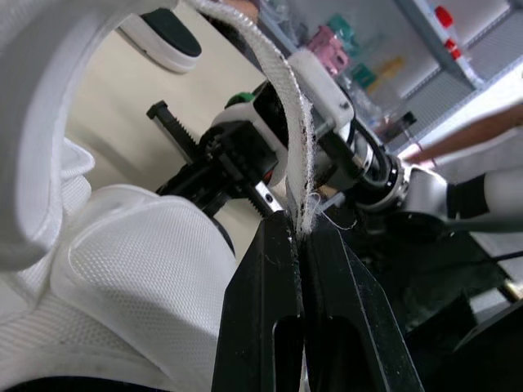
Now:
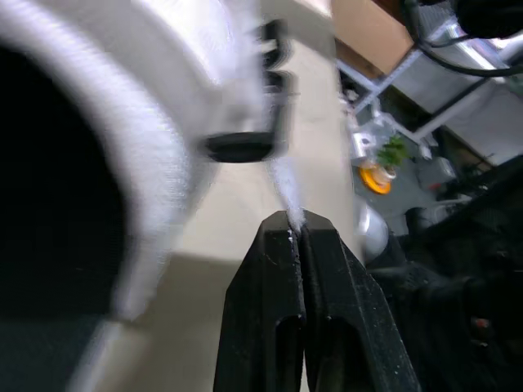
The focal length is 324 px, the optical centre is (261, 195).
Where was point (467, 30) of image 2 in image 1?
[387, 230]
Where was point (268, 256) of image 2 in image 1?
on the gripper
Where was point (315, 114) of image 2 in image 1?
hidden
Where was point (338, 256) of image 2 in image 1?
on the gripper
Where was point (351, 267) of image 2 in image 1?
on the gripper
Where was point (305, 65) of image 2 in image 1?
hidden
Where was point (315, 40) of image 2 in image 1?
hidden
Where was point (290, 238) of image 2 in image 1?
on the gripper
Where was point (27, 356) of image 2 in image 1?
out of view
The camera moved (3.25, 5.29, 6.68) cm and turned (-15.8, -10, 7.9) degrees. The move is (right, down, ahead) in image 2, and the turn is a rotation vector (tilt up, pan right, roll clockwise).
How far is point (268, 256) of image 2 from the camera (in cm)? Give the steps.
Match in image 1: it moves with the camera, so can't triangulate
Depth by eye ≈ 6.9 cm
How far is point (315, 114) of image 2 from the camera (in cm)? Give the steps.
Match in image 1: hidden, so can't triangulate
Depth by eye ≈ 19.8 cm
